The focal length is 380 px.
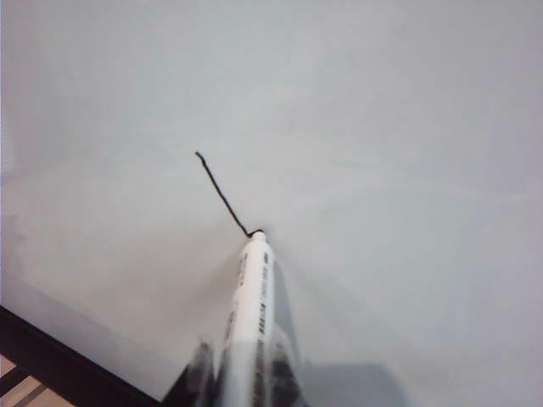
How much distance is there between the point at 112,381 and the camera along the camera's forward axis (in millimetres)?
376

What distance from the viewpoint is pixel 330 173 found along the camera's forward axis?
160 millimetres

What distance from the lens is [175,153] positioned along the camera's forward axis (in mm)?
205

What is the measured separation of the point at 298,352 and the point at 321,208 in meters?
0.092

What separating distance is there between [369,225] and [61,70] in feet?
0.649

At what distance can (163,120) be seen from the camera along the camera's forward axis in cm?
20.0

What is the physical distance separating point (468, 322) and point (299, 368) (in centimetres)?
10.1

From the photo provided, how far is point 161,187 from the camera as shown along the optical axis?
222mm

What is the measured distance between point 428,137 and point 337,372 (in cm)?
13.3

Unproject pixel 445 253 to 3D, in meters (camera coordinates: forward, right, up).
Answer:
(0.148, 0.064, -0.020)

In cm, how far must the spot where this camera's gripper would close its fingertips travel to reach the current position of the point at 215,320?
15.6

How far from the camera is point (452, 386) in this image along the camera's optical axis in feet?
0.555

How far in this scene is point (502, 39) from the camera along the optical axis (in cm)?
11.3

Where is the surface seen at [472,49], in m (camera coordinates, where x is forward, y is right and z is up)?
(0.118, 0.060, 0.047)

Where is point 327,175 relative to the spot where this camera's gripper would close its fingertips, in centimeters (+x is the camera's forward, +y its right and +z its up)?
(6.6, 3.0, 4.9)

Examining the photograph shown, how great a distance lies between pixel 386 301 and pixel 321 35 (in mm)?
113

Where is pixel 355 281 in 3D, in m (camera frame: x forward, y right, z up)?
(0.176, 0.036, -0.036)

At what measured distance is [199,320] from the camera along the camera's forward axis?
25.3cm

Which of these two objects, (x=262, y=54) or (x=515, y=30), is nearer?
(x=515, y=30)

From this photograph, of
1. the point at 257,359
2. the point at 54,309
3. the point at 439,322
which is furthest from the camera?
the point at 54,309

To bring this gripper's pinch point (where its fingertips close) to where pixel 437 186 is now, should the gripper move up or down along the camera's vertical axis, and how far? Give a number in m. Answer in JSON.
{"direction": "up", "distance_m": 0.043}

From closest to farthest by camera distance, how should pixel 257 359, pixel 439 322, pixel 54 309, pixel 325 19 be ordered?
1. pixel 257 359
2. pixel 325 19
3. pixel 439 322
4. pixel 54 309

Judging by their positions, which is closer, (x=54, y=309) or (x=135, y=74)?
(x=135, y=74)

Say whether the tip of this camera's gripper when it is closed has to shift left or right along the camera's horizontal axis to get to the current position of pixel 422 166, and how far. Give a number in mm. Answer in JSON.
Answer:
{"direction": "right", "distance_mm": 62}

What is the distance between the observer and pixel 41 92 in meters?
0.248

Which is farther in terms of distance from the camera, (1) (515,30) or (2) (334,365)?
(2) (334,365)

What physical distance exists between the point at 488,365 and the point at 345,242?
75mm
